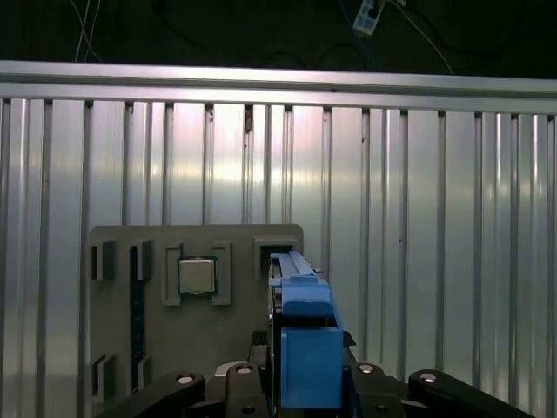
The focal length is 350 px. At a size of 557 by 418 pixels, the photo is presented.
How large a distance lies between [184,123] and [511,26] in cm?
142.1

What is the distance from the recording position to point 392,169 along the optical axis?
0.355 m

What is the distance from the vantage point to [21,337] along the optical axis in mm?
338

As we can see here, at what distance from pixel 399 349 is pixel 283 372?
0.922 ft

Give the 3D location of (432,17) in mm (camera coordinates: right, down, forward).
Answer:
(557, -694, 1215)

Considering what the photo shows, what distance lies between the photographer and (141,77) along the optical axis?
34.4 centimetres

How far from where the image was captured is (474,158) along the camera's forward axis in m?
0.360

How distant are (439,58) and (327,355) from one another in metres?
1.371

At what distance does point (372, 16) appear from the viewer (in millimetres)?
1194

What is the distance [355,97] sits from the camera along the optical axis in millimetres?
353

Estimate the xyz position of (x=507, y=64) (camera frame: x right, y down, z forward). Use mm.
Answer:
(836, -535, 1233)

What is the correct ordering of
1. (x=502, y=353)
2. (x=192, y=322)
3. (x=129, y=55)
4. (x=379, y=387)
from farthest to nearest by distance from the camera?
(x=129, y=55) → (x=502, y=353) → (x=192, y=322) → (x=379, y=387)

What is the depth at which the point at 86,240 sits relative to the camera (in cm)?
34.1

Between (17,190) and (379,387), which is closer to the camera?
(379,387)

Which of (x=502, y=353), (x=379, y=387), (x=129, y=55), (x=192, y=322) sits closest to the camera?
(x=379, y=387)

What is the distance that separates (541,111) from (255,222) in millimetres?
323

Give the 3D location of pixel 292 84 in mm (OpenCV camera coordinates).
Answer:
(17, -131, 353)

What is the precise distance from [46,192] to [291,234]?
248 mm

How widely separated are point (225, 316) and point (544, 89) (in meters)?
0.402

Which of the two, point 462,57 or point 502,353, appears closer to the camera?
point 502,353

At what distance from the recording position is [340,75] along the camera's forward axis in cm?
35.3

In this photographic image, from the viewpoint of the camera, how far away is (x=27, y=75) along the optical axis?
1.112 ft

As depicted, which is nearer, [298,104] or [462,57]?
[298,104]
